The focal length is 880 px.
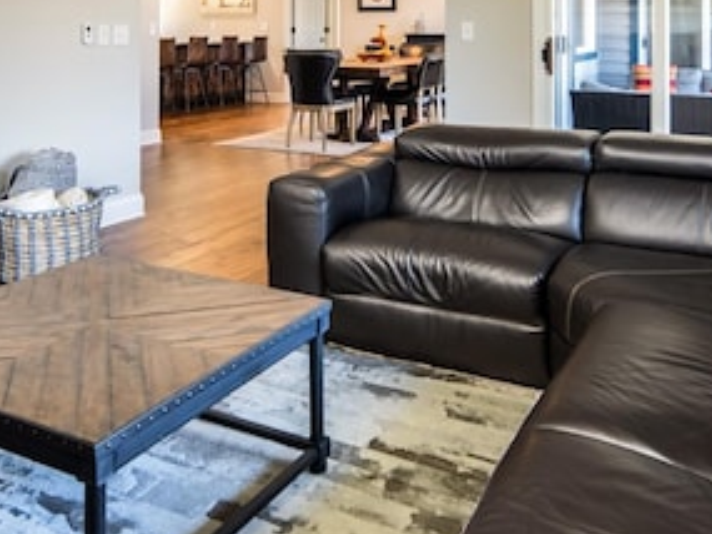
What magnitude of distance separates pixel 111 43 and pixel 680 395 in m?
4.22

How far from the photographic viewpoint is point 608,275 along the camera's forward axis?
9.39 feet

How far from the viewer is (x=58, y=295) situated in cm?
245

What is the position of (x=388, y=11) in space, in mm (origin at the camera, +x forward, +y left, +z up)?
(12749, -474, 3792)

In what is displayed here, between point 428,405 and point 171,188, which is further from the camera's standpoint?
point 171,188

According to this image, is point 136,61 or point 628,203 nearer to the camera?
point 628,203

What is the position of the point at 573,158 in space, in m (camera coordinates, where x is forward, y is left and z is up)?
(3.48, -0.85, 0.43)

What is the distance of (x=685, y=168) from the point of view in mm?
3249

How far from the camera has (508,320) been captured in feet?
10.0

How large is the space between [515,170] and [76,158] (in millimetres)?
2658

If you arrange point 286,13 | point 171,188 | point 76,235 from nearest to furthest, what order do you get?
point 76,235 < point 171,188 < point 286,13

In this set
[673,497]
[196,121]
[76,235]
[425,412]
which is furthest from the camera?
[196,121]

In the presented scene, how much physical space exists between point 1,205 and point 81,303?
209cm

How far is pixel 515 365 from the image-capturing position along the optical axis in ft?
10.1

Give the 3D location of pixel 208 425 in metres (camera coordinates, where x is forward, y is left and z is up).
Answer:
(2.72, 0.45, -0.47)

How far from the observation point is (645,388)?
1.92 metres

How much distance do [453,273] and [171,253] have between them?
2.11 m

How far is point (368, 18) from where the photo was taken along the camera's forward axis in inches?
506

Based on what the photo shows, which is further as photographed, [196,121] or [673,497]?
[196,121]

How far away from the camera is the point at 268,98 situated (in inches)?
525

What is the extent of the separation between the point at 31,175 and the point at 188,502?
2736 mm

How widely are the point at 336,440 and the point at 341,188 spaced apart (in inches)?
43.3

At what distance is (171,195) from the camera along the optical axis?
20.6 feet
